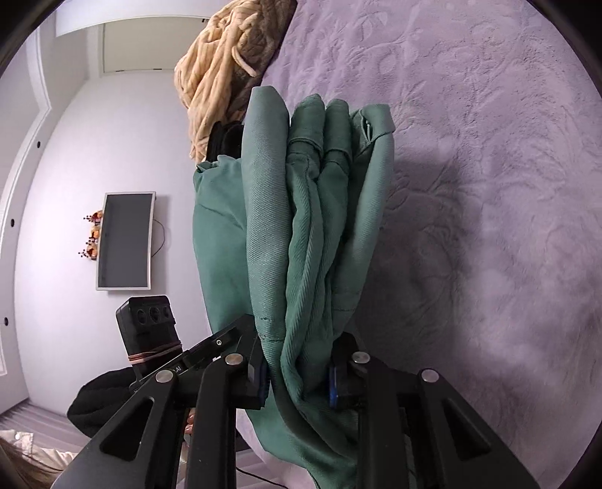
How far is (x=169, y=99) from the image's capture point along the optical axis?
1657 mm

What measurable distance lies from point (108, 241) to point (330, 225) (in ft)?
5.68

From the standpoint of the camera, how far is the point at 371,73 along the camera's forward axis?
0.564 feet

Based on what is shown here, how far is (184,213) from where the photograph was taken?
157.8cm

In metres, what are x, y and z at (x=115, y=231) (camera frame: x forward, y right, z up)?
(1.257, -1.253, 0.176)

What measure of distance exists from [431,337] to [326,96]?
277 millimetres

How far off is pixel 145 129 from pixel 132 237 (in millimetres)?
1037

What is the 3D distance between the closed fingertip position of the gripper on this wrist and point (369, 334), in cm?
8.9

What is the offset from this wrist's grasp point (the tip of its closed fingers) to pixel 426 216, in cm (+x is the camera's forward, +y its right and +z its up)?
(0.9, 8.7, 6.4)

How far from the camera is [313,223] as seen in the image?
0.08m

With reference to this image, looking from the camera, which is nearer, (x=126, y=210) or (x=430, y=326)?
(x=430, y=326)

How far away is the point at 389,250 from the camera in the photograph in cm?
16.8

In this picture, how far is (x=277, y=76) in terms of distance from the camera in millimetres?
361

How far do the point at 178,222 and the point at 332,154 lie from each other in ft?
5.61

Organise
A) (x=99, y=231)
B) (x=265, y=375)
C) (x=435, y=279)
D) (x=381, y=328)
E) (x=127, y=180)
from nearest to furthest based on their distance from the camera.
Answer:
(x=265, y=375), (x=435, y=279), (x=381, y=328), (x=99, y=231), (x=127, y=180)

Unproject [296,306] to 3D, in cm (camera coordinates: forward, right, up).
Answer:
(7.7, 0.0, -1.7)

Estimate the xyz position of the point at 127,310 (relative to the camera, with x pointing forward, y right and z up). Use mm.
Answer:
(196, -179, -58)

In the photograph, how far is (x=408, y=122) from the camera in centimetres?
14.3

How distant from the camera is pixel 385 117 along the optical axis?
0.08 meters

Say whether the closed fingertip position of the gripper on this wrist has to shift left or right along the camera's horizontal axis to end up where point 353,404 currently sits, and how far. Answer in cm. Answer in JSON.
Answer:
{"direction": "right", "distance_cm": 1.9}

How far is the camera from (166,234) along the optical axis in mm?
1488

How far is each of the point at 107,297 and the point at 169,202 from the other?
84.8 centimetres

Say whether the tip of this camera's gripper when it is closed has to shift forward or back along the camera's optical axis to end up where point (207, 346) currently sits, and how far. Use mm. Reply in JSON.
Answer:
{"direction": "forward", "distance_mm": 52}

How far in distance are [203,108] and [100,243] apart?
1323 millimetres

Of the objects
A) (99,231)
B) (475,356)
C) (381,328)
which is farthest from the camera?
(99,231)

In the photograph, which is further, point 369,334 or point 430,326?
point 369,334

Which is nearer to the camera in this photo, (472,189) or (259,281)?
(259,281)
